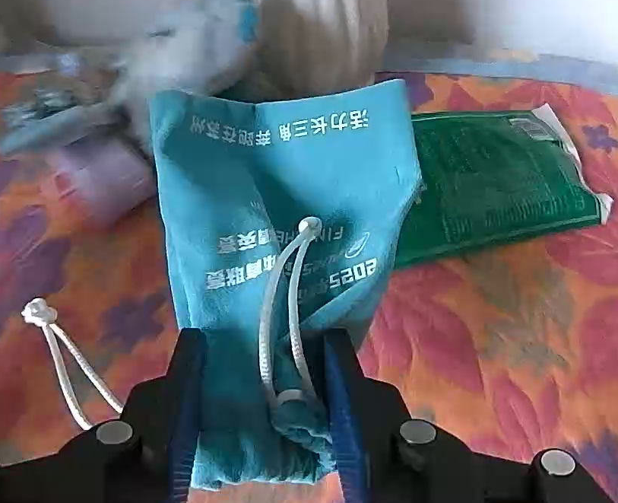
[request] How far is pixel column 536, row 68 away from the teal cloth bag at pixel column 284, row 172 (m)?
[reply] 0.289
[request] From the viewpoint of this shot, is pixel column 61, row 205 under 0.6 metres away? Answer yes or no.
[reply] yes
[request] How far does pixel column 484, row 170 sit from pixel column 428, row 46 (m)?
[reply] 0.172
